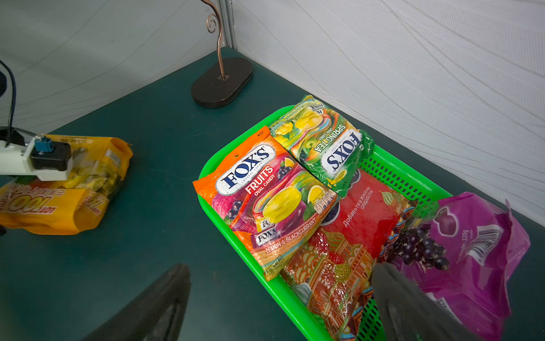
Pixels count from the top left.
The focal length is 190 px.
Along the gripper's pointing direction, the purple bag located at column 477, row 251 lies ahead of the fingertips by 74mm.
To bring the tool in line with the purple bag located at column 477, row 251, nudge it right.
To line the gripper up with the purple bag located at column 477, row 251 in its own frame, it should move 198mm to the right and 67mm down.
